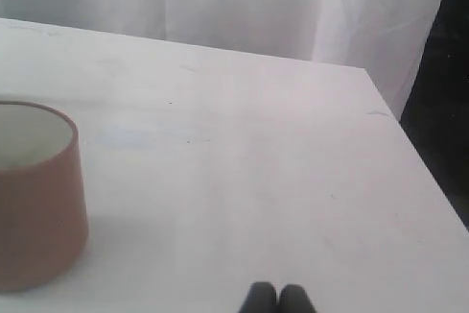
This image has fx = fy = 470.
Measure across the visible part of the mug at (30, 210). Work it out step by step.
Physical size ≈ 11.6 cm
Edges: (30, 104), (30, 287)
Size in pixels = 287 - 104 = 183 px
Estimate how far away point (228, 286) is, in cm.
32.4
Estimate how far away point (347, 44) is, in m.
0.779
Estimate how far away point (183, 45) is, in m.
0.679
